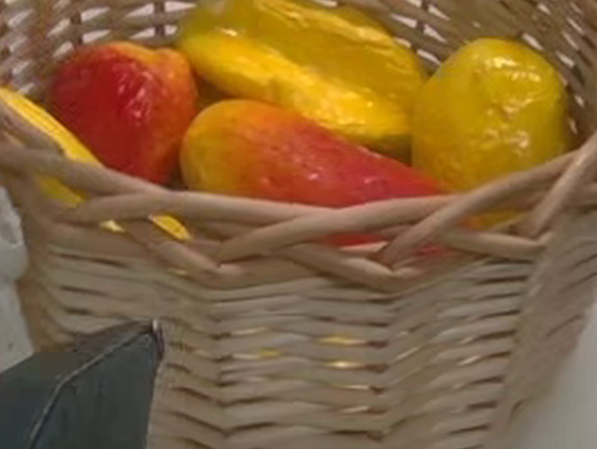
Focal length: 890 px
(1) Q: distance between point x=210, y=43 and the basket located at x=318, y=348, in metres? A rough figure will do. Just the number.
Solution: 0.15
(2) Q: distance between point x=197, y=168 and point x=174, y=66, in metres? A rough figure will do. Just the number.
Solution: 0.04
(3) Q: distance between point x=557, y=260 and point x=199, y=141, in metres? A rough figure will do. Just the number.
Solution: 0.13
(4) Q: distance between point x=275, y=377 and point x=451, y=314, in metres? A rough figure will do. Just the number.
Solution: 0.04
